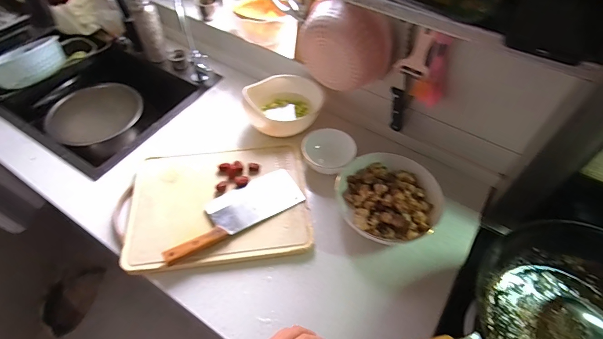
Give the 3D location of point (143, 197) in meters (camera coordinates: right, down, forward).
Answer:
(-0.336, 0.059, 0.736)

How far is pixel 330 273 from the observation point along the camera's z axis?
678 mm

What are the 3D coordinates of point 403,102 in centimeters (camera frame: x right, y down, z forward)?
(23.8, -15.6, 81.1)

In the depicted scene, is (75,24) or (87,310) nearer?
(75,24)

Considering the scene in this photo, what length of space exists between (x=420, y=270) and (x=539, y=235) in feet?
0.695

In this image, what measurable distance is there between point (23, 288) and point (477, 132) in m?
1.748

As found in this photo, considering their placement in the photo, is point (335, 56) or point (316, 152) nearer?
point (335, 56)

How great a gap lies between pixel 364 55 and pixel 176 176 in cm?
48.1

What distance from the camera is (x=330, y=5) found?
28.78 inches

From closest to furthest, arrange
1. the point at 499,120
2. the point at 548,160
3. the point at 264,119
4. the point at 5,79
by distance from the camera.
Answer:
the point at 548,160 < the point at 499,120 < the point at 264,119 < the point at 5,79

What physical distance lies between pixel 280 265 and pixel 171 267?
0.663 feet

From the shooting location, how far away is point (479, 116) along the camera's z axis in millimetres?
758

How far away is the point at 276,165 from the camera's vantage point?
810 mm

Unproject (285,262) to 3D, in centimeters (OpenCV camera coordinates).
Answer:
(-3.2, 18.4, 68.3)

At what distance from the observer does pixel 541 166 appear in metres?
0.603

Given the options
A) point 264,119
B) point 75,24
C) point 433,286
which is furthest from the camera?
point 75,24

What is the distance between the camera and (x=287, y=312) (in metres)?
0.627

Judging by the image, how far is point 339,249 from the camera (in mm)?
711

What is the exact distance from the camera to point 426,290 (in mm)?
657

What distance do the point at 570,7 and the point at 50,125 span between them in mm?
1334

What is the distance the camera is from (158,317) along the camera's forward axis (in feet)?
4.739

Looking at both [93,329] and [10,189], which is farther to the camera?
[93,329]

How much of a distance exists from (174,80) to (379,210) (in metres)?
0.934
